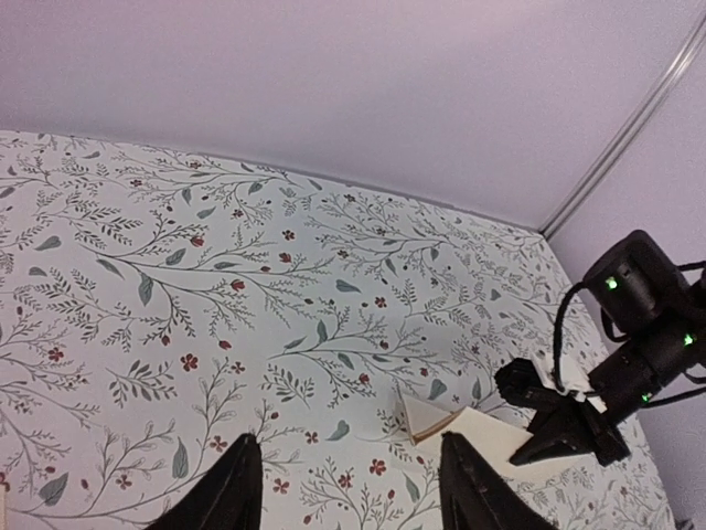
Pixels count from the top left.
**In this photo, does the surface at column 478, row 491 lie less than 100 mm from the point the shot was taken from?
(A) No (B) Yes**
(B) Yes

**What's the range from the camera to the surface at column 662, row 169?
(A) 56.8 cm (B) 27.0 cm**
(A) 56.8 cm

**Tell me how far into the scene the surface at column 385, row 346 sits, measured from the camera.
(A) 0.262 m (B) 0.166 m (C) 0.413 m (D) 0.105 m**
(C) 0.413 m

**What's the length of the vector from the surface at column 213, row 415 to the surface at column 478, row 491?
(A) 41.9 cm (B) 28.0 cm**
(B) 28.0 cm

